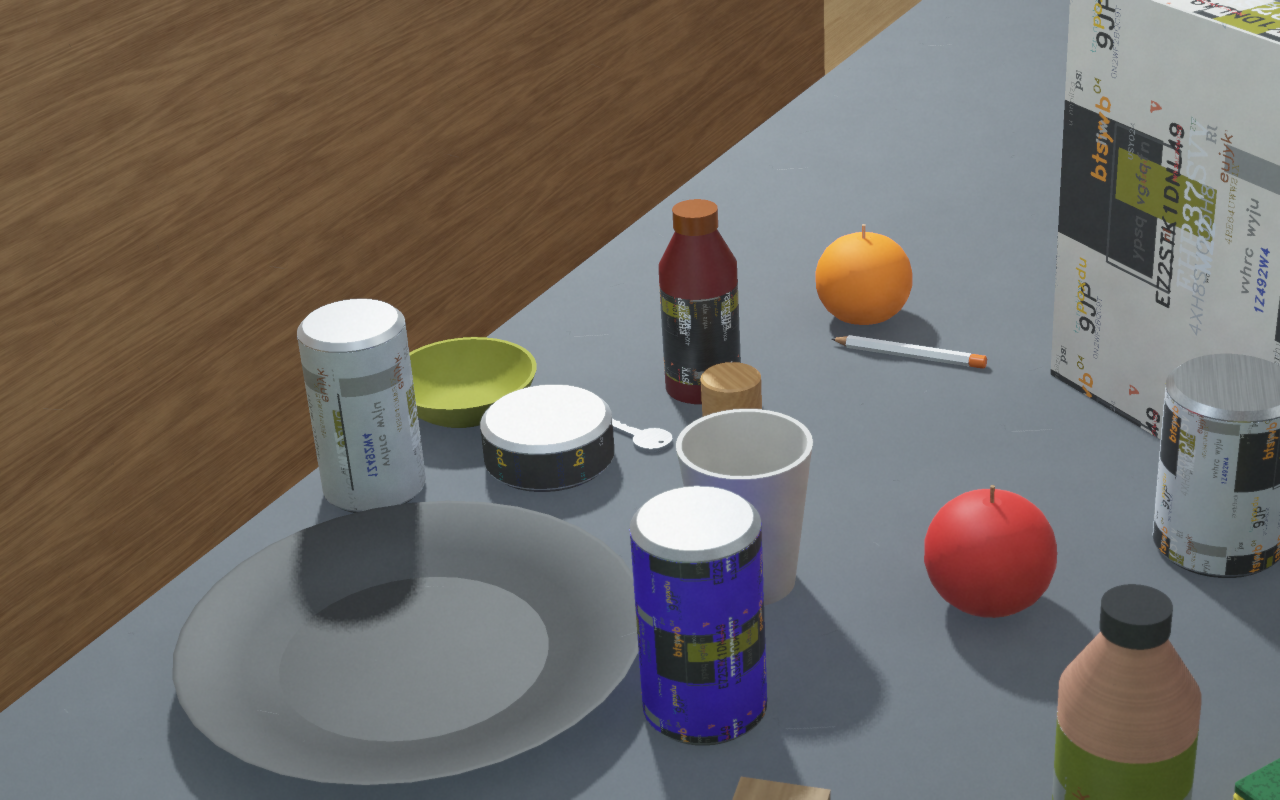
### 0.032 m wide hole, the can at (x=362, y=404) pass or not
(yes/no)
no

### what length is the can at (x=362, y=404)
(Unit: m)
0.13

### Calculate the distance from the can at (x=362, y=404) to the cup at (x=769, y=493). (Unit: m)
0.27

